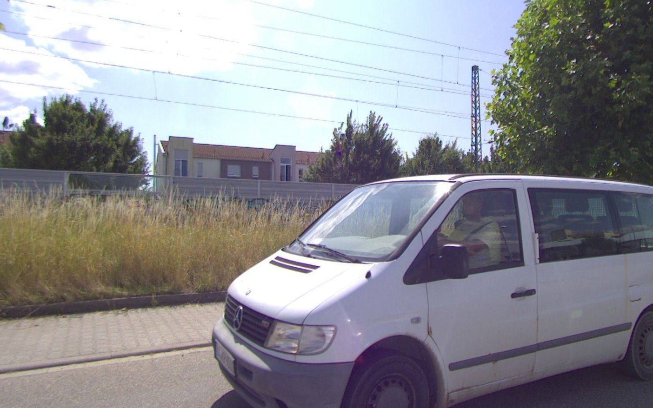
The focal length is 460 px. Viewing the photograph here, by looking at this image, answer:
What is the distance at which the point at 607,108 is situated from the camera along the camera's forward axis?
10435mm

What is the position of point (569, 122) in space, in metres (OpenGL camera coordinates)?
(6.24, 1.99, -11.47)

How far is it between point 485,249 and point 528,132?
9.83 meters

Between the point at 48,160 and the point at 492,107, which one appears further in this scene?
the point at 48,160

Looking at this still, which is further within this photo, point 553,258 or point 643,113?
point 643,113

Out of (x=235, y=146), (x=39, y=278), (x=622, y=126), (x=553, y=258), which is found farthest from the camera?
(x=235, y=146)

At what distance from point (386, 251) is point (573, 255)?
5.19 feet

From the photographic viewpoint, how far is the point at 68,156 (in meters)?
26.0

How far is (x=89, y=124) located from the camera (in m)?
26.6

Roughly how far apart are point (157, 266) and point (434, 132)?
35501 millimetres

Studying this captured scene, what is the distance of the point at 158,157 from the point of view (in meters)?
46.6

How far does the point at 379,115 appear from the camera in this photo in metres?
35.8

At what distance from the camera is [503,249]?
3292mm

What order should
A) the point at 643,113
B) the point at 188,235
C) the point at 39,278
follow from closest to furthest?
the point at 39,278 < the point at 188,235 < the point at 643,113

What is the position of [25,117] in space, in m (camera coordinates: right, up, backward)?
(-16.55, 4.58, -26.09)

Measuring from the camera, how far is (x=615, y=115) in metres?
10.4

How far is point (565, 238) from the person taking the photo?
3933mm

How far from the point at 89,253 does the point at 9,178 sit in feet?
62.1

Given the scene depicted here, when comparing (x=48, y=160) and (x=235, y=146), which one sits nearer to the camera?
(x=48, y=160)

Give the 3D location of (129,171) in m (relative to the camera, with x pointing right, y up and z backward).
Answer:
(-10.44, 1.66, -24.95)

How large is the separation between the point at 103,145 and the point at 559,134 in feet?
81.6

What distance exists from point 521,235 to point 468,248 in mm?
1019

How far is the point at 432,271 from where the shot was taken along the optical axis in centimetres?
319
